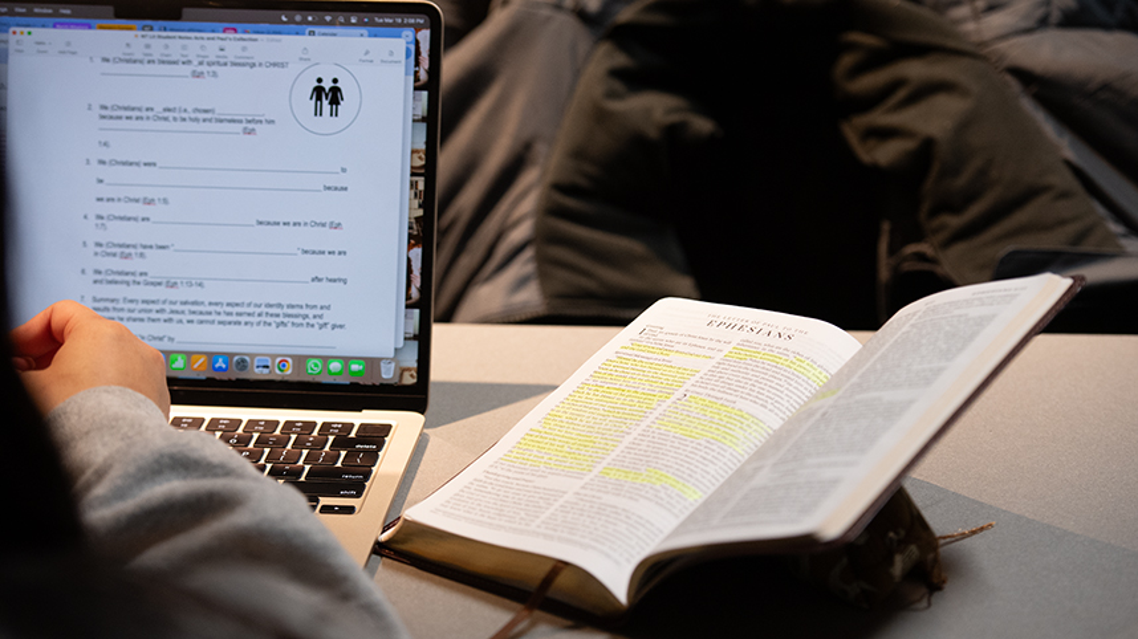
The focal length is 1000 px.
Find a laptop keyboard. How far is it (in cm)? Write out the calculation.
Pixel: (303, 454)
Edge pixels: (170, 422), (374, 469)
Size in pixels = √((374 − 170)² + (469 − 422)²) = 209 px
Real size ≈ 11.7 cm
Depth = focal length × real size / size in pixels = 1000 × 11.7 / 209 = 56.0 cm
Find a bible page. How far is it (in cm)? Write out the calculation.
Pixel: (641, 435)
Edge pixels: (474, 538), (824, 324)
Size in pixels = √((824 − 474)² + (538 − 324)²) = 410 px
Real size ≈ 20.6 cm
Depth = focal length × real size / size in pixels = 1000 × 20.6 / 410 = 50.2 cm
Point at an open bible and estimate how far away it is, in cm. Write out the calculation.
Pixel: (716, 444)
Edge pixels: (387, 556), (1077, 285)
Size in pixels = √((1077 − 387)² + (556 − 285)²) = 741 px
Real size ≈ 34.4 cm
Depth = focal length × real size / size in pixels = 1000 × 34.4 / 741 = 46.4 cm
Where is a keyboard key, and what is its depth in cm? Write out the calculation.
Pixel: (330, 488)
Edge pixels: (285, 483), (365, 489)
Size in pixels = √((365 − 285)² + (489 − 483)²) = 80 px
Real size ≈ 4.2 cm
Depth = focal length × real size / size in pixels = 1000 × 4.2 / 80 = 52.5 cm
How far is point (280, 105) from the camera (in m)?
0.615
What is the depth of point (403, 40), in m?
0.610
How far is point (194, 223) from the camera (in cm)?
62.1
